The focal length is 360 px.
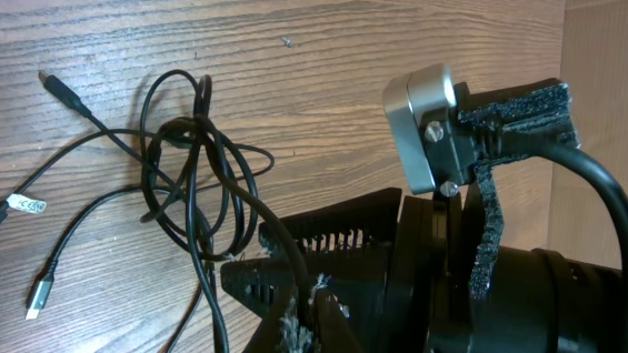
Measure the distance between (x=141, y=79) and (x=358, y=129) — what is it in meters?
0.248

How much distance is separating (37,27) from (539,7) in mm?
797

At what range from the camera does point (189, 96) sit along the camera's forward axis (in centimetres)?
31.4

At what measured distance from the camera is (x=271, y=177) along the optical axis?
0.377m

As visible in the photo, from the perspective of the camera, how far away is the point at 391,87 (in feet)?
0.409

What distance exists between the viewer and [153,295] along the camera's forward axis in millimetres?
319

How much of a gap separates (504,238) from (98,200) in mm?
723

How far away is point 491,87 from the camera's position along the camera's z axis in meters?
0.619

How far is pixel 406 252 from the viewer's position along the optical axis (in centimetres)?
13.6

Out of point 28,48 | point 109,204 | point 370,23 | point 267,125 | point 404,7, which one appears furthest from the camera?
point 404,7

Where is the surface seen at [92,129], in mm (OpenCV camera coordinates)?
(-169, -36, 273)

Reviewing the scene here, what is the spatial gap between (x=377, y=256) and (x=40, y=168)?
254 millimetres

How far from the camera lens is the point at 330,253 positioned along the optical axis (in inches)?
5.82

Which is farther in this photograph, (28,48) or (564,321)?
(28,48)

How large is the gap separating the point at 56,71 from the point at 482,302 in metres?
0.300

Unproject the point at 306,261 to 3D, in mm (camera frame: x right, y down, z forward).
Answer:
(-3, 35, 148)

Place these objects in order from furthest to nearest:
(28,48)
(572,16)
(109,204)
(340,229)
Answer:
(572,16) → (109,204) → (28,48) → (340,229)

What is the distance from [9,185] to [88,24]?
0.128 m

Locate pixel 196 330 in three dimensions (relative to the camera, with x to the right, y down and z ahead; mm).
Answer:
(-114, 150, 349)

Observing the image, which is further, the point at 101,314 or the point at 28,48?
the point at 101,314

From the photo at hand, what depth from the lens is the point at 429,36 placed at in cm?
50.1

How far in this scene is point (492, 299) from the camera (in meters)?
0.133
